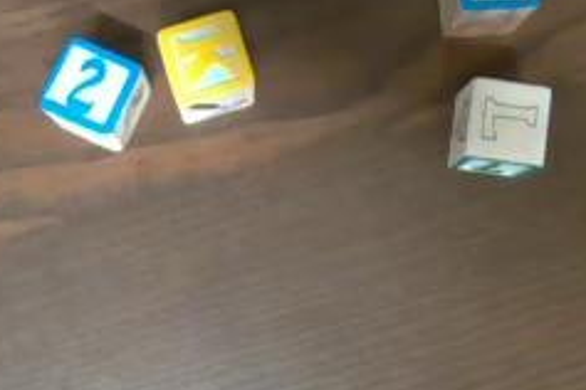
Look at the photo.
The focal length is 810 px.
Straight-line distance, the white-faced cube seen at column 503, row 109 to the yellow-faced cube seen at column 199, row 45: 11.6 centimetres.
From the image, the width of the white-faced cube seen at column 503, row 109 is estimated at 3.4 centimetres.
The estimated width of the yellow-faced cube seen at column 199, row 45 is 3.1 centimetres.
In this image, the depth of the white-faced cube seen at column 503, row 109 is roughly 30.1 centimetres.
